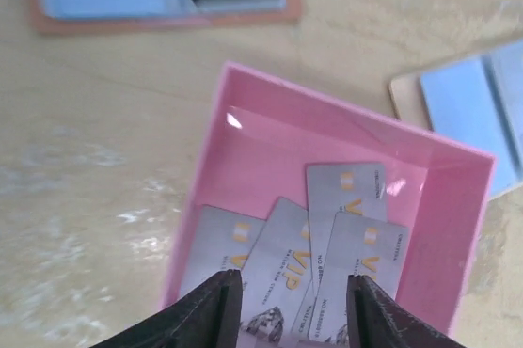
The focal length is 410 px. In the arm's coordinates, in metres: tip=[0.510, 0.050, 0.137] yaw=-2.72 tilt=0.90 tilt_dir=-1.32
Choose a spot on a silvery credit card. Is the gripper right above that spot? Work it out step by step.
Silvery credit card: pixel (277, 273)
Spot straight below the gripper: (263, 258)
Error right in the picture ~ 0.009 m
Error up in the picture ~ -0.009 m
Picture right, in the arm's axes = (cos(yaw), sin(yaw)) = (cos(-2.72), sin(-2.72)) = (-0.912, -0.409)
Picture up, in the arm's axes = (-sin(yaw), cos(yaw)) = (0.409, -0.912)
Move = error right * picture right + error up * picture up = 0.009 * (-0.912, -0.409) + (-0.009) * (0.409, -0.912) = (-0.012, 0.005) m
New position = tip + move = (0.510, 0.050) + (-0.012, 0.005) = (0.498, 0.055) m
Distance to move = sqrt((-0.012)**2 + 0.005**2) = 0.013 m
Lined up (within 0.02 m)? 0.013 < 0.02, so yes
